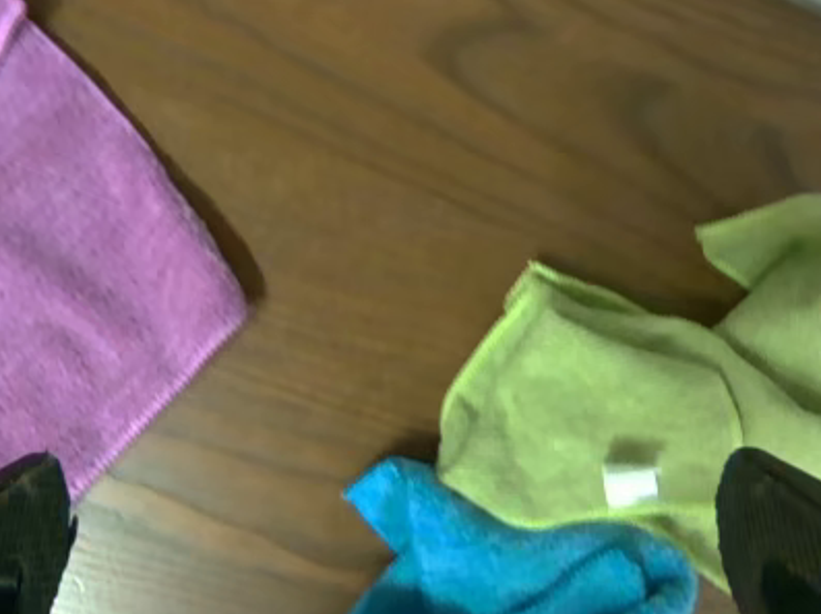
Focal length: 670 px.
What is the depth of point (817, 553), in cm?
7.3
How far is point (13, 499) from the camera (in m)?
0.081
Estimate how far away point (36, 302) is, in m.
0.298
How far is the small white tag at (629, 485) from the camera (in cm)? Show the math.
Actual size ≈ 2.1 cm
Edge pixels: (604, 485), (656, 485)
Size in the image = 656 − 604 = 52 px
Depth = focal length × actual size / size in the image = 670 × 2.1 / 52 = 27.1 cm
